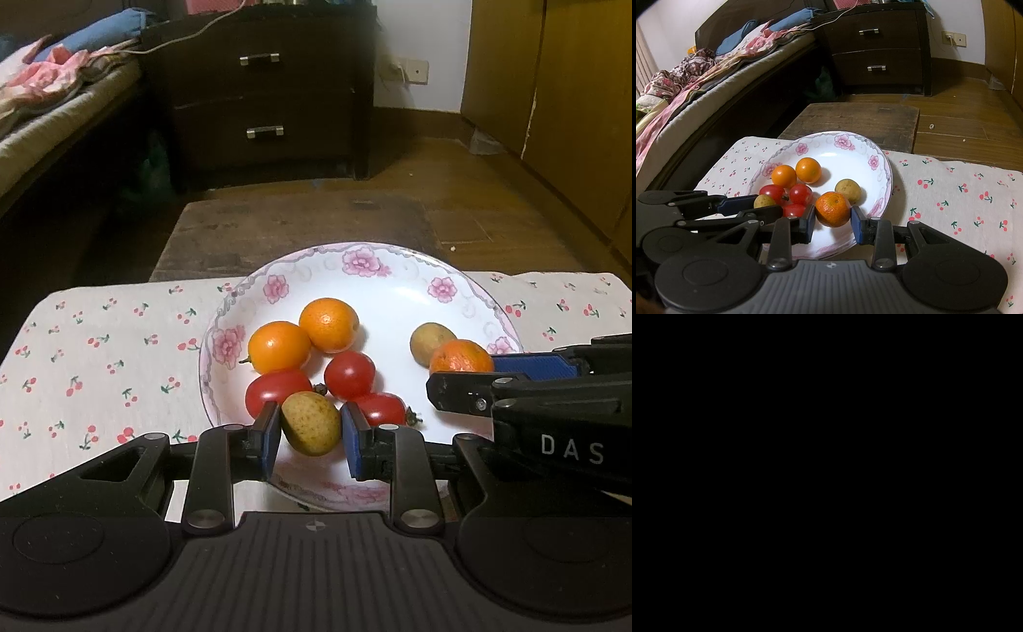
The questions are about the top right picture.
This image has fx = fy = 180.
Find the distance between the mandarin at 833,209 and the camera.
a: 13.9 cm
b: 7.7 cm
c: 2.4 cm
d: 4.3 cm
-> a
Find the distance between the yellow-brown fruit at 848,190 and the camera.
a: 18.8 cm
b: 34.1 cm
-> a
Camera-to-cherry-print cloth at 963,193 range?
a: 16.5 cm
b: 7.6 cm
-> a
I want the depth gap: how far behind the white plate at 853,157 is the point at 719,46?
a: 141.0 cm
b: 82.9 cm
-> b
